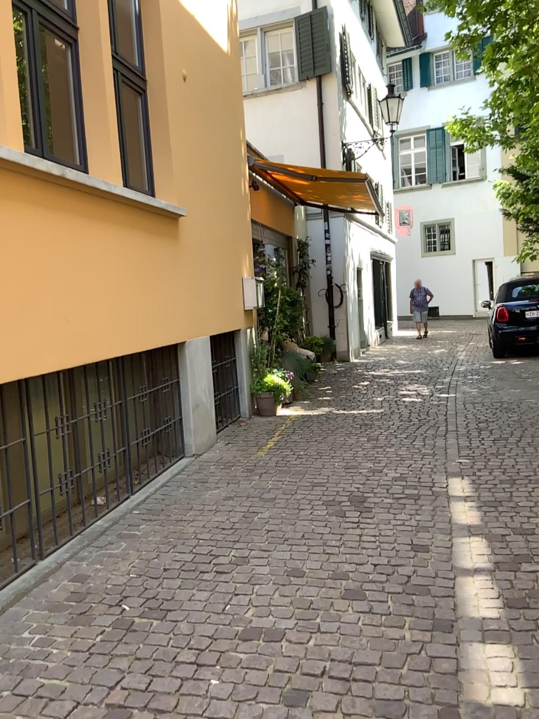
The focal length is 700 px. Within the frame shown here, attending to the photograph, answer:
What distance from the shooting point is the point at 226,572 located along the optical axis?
3.45 metres

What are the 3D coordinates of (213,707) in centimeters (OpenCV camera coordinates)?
(-19, 116, 236)

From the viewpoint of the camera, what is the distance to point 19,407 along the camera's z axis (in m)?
3.47

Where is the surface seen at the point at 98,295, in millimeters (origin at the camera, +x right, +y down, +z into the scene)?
(-1039, -387, 4227)

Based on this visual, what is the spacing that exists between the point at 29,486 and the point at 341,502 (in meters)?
1.91

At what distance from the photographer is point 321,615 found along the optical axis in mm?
2979

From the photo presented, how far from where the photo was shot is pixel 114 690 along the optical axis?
8.11ft

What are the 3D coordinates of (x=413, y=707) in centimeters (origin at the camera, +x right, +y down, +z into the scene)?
(47, 114, 233)

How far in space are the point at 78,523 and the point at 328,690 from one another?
2182mm

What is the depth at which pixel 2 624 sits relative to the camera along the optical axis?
2.97 m

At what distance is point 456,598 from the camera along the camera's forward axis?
3.08 m

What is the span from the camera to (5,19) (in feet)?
10.9

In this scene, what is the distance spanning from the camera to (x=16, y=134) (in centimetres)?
341

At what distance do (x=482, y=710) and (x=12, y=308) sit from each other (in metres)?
2.54

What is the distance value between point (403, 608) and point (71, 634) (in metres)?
1.39

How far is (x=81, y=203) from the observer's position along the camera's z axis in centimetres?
406

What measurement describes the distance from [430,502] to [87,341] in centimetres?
230
